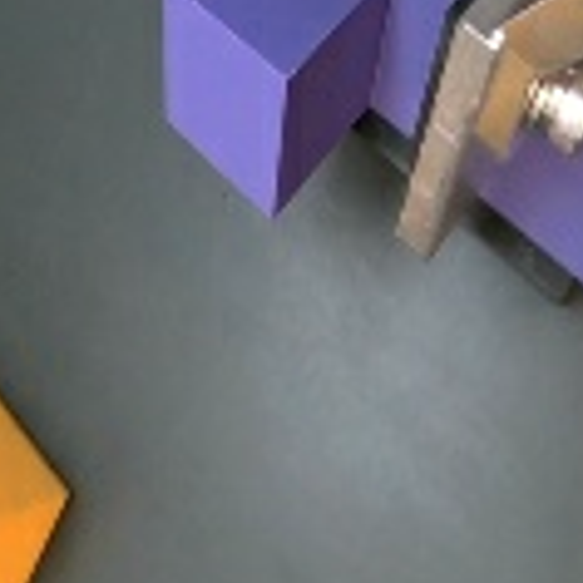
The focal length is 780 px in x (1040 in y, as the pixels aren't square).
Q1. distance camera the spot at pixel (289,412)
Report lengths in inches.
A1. 9.0 in

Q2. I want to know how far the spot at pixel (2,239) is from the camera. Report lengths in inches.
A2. 10.3 in

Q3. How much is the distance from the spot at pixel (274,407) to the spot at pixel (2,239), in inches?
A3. 4.3 in

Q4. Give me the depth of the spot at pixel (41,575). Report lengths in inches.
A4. 10.0 in

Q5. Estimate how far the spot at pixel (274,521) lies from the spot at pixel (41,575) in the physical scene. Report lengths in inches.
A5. 3.2 in

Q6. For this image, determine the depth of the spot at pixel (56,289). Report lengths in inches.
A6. 10.0 in

